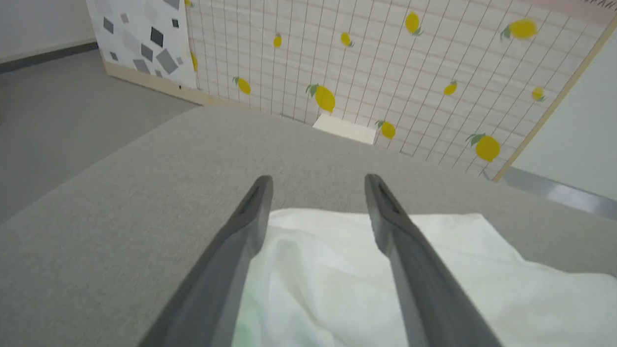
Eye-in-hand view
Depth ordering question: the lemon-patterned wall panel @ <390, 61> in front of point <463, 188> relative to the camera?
No
